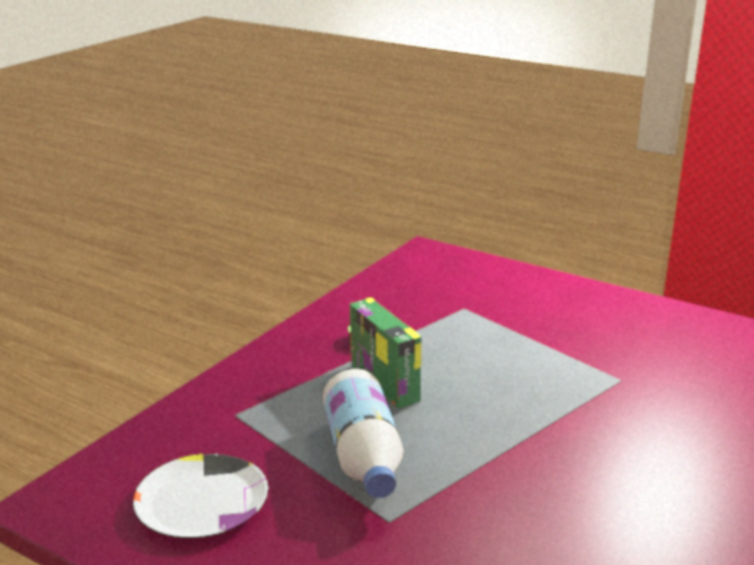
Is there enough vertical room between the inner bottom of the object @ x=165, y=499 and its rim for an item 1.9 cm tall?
No

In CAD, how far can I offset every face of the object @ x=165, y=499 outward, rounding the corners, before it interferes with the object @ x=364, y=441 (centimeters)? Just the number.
7.6

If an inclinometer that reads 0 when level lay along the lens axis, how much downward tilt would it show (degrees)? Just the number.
26

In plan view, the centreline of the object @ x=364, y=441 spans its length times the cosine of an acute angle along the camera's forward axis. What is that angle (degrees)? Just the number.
11

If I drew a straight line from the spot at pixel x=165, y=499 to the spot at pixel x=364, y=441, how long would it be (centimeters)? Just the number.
20.8

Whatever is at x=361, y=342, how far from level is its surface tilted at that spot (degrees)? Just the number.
90

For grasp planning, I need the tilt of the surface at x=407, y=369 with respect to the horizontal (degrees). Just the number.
90

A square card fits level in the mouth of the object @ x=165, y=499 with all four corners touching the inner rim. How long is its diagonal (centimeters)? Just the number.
12.7

